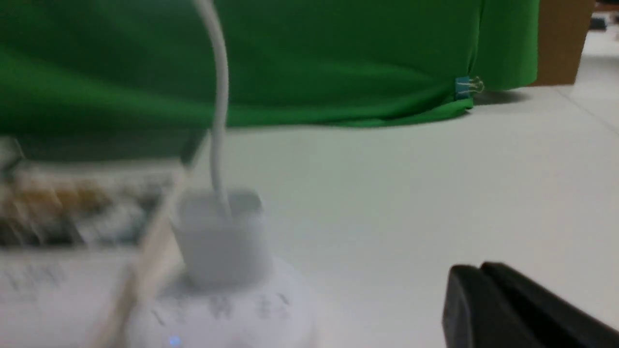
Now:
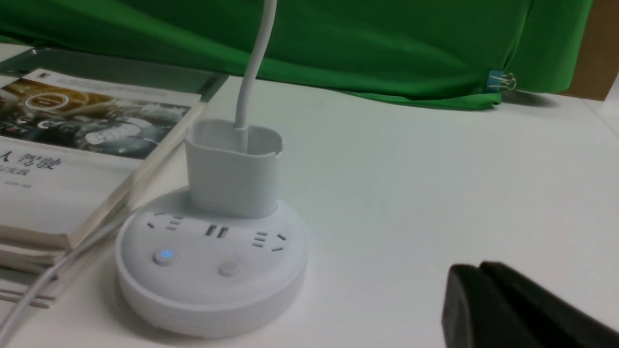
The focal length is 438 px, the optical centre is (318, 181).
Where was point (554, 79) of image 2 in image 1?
[520, 73]
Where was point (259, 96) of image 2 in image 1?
[240, 149]
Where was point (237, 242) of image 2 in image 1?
[242, 315]
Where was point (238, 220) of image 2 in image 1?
[238, 288]
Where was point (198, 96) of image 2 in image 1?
[179, 164]
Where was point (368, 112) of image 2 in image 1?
[347, 142]
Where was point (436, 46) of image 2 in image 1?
[399, 66]
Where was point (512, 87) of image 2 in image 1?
[481, 89]
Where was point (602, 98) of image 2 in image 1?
[572, 82]
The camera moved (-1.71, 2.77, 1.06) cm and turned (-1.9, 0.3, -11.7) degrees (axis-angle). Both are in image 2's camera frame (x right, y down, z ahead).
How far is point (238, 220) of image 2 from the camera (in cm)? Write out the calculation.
Same point in image 1: (238, 288)
Lens distortion: small
Without the rotation = (238, 288) rotated by (1.9, -0.3, 11.7) degrees = (218, 254)
Shift in y = 254 − 220 = 34 px
Pixels from centre = 254 − 181 = 73 px
Depth = (focal length × move down − pixels from centre × move ahead) ÷ shift = (438 × 2.77 − 73 × 1.06) ÷ 34 = (1213.26 − 77.38) ÷ 34 = 1135.88 ÷ 34 = 33.4 cm
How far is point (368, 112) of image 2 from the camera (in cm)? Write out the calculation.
Same point in image 1: (347, 142)
Lens distortion: small
Without the rotation = (347, 142) rotated by (1.9, -0.3, 11.7) degrees = (354, 134)
Shift in y = 134 − 112 = 22 px
Pixels from centre = 134 − 181 = -47 px
Depth = (focal length × move down − pixels from centre × move ahead) ÷ shift = (438 × 2.77 − (-47) × 1.06) ÷ 22 = (1213.26 − (-49.82)) ÷ 22 = 1263.08 ÷ 22 = 57.4 cm
